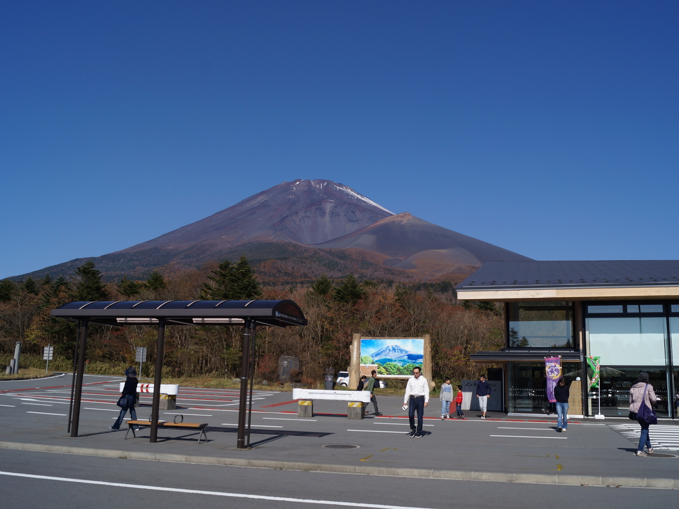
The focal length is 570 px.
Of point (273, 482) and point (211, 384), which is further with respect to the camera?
point (211, 384)

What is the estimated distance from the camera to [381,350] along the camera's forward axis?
3339 centimetres

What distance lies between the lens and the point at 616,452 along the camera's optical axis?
1169 centimetres

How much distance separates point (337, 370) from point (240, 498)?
40.7 m

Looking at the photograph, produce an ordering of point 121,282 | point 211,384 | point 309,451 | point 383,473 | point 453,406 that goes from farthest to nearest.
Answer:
point 121,282, point 211,384, point 453,406, point 309,451, point 383,473

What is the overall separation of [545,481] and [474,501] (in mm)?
1924

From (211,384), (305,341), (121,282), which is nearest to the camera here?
(211,384)

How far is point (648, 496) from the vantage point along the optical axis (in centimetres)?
766

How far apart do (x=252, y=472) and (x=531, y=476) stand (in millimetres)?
4440

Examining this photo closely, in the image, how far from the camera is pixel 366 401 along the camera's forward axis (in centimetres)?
1962

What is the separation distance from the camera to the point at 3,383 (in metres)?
33.1

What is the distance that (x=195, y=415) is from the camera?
65.1 ft

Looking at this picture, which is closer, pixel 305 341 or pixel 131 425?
pixel 131 425

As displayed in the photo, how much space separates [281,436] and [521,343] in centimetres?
1172

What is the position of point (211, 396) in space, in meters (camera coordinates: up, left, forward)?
(-7.25, 6.50, 28.86)

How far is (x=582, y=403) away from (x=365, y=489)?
1513 centimetres

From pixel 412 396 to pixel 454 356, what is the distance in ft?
98.3

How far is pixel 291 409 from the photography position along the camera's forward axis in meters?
23.5

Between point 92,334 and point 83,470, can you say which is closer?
point 83,470

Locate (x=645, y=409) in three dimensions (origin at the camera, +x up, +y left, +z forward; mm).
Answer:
(-2941, -5794, 10647)

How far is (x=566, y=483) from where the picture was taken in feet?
27.8

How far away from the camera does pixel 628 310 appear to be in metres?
20.6

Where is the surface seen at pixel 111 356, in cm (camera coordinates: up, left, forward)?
(-985, 2209, 5484)
